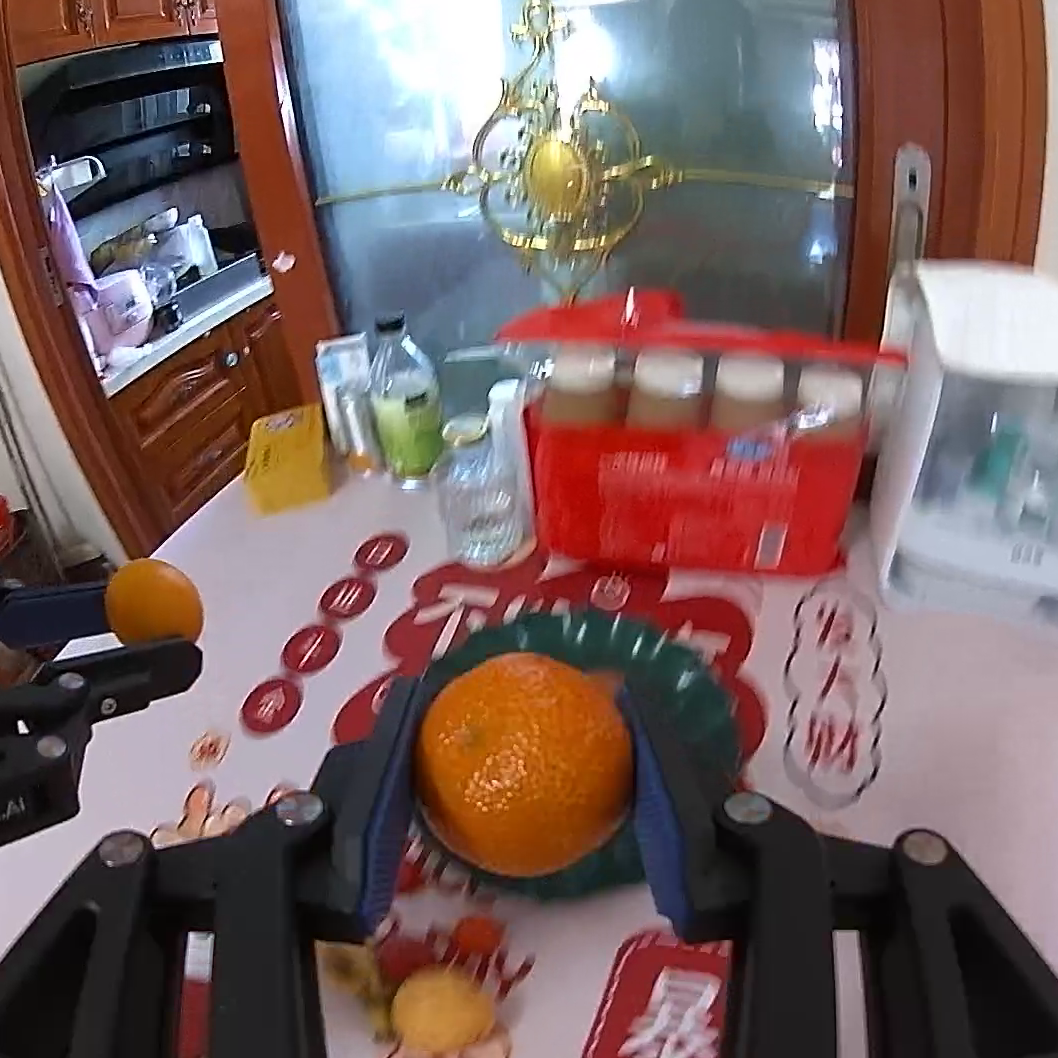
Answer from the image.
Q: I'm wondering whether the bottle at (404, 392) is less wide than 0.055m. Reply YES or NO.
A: NO.
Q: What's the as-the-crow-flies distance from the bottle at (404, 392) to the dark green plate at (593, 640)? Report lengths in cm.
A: Somewhere around 33.6cm.
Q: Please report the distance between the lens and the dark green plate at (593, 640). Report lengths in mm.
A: The dark green plate at (593, 640) sits about 470mm away.
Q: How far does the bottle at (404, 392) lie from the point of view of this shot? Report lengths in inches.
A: 24.9in from the camera.
